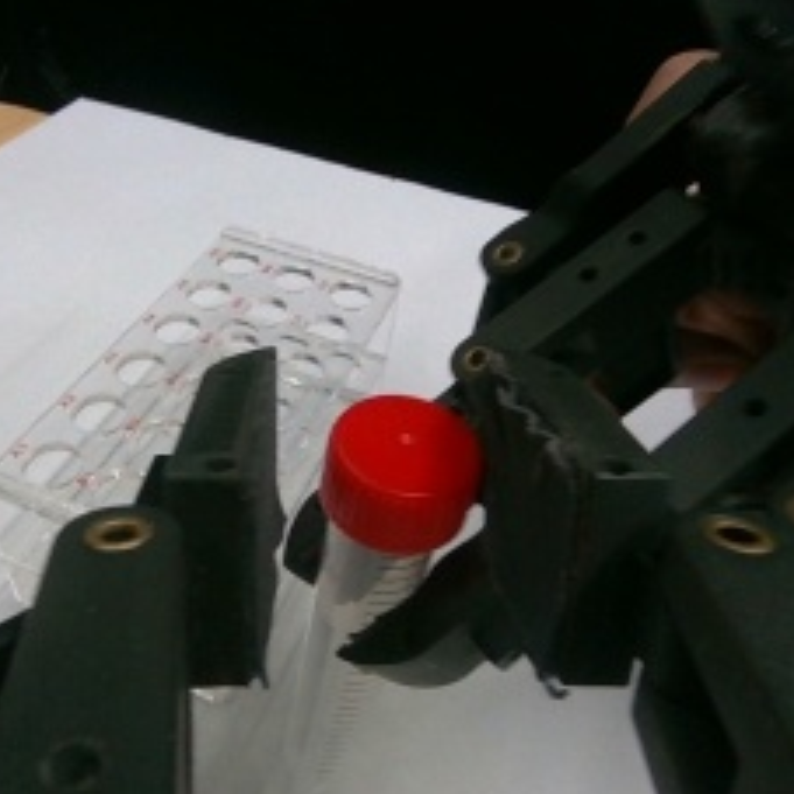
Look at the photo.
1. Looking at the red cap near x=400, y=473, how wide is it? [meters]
0.021
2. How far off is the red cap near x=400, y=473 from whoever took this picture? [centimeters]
10.0
